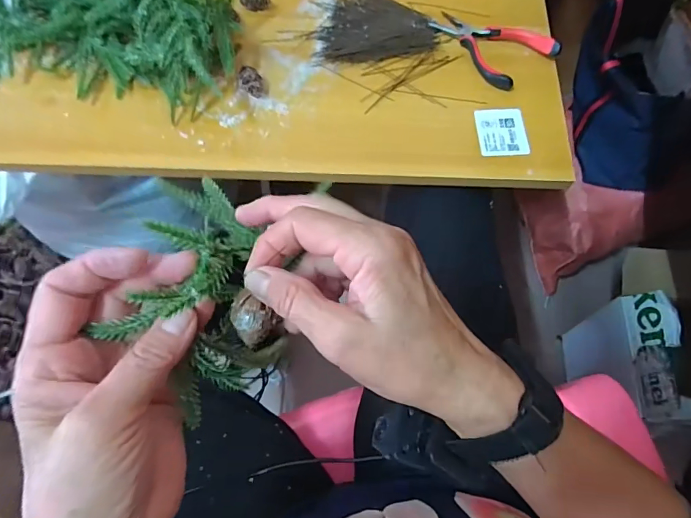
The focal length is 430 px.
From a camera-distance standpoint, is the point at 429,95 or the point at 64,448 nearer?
the point at 64,448

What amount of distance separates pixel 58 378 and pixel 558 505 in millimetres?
252

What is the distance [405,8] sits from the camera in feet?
1.67

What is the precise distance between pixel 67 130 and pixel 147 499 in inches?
16.12

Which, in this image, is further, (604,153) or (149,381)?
(604,153)

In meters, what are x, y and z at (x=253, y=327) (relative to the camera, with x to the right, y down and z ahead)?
(-0.046, 0.035, 0.229)

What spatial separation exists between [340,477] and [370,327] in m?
0.34

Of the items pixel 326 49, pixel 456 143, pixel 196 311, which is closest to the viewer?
pixel 196 311

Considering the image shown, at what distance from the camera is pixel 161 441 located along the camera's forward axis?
211mm

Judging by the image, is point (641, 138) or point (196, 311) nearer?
point (196, 311)

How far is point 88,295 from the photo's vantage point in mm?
213

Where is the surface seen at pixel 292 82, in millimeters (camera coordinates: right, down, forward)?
(-54, -189, 475)

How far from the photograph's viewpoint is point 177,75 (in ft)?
1.48

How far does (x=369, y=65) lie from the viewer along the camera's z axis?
1.577ft

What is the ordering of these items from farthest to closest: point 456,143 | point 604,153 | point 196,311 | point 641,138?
point 604,153, point 641,138, point 456,143, point 196,311

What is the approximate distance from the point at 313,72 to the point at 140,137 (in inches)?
7.47

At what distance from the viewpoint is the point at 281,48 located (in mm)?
500

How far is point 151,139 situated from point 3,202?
25.0cm

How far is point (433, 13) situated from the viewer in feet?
1.65

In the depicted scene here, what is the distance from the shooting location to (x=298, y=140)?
1.474ft

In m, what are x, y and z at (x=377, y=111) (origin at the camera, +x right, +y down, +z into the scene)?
(0.035, -0.156, 0.458)

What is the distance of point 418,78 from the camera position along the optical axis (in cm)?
46.8

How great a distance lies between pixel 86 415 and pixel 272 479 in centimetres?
28.2
